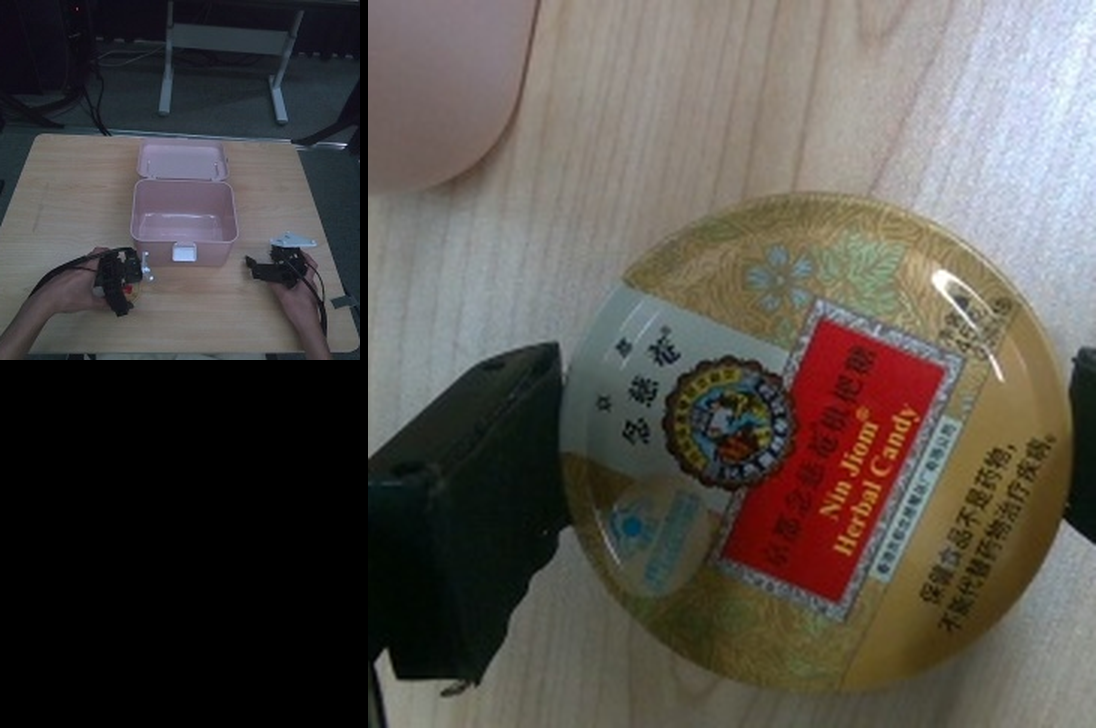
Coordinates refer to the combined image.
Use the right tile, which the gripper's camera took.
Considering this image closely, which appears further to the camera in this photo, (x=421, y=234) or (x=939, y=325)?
(x=421, y=234)

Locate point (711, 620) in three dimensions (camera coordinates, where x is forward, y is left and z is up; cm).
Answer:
(8.2, 0.2, -3.2)

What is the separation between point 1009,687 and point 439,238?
0.13m

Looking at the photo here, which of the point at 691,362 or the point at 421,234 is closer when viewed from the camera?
the point at 691,362

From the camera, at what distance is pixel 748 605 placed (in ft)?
0.27

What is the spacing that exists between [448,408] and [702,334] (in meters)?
0.03

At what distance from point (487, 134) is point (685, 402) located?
0.06 metres

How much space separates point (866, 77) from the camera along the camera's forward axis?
102 mm

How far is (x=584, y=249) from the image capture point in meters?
0.11

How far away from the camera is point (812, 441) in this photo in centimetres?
7.8

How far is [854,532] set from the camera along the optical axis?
3.12 inches

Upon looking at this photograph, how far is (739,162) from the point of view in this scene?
10.6 cm

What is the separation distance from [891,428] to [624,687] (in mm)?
81

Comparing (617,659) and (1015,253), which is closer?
(1015,253)

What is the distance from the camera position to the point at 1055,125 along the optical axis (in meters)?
0.10

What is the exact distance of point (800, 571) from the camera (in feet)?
0.26

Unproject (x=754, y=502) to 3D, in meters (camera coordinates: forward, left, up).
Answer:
(0.079, -0.003, -0.017)
